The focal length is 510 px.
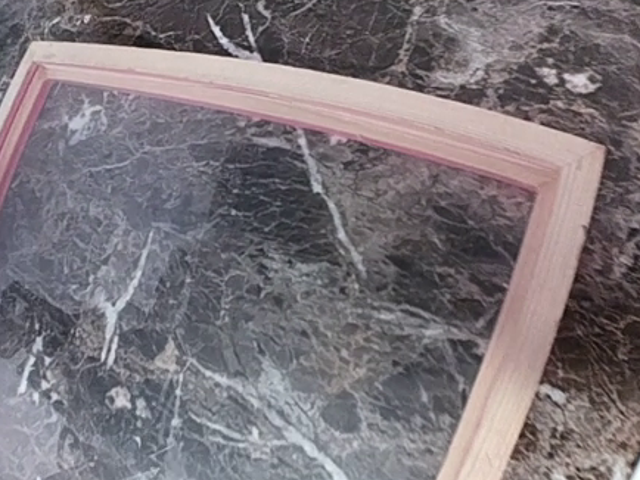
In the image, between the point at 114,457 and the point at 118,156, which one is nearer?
the point at 114,457

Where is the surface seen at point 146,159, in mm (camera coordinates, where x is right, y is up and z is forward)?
(-89, 42, 248)

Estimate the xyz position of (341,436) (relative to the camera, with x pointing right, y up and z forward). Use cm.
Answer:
(0.8, -7.7, 18.9)

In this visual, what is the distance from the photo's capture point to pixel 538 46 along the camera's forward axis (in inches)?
7.87

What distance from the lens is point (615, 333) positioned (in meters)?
0.166

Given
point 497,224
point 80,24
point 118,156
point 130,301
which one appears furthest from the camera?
point 80,24

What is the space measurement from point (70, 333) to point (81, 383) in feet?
0.090

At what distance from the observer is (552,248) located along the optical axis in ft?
0.534

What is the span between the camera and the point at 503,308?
0.180 m

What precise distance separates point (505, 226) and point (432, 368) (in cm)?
6.2

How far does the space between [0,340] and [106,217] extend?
107 millimetres

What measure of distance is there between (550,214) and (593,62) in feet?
0.273

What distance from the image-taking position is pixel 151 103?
25.6 cm

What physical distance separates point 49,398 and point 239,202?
15.0 cm

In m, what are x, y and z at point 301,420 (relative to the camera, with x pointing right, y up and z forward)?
(-0.008, -0.073, 0.195)

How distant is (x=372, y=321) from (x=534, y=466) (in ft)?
0.280

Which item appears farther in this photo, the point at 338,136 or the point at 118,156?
the point at 118,156

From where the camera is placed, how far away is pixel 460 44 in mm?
211

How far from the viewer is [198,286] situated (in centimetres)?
22.2

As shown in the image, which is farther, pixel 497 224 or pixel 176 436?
pixel 176 436

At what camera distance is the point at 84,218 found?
0.831 ft

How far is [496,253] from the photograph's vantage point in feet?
0.613

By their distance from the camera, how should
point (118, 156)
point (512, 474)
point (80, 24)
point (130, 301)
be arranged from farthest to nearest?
point (80, 24) > point (118, 156) > point (130, 301) > point (512, 474)
